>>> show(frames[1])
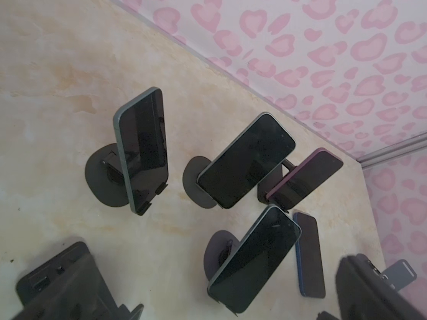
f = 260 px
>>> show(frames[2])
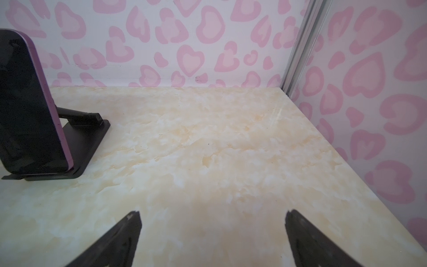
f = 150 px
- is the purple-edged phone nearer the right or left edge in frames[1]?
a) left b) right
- b)
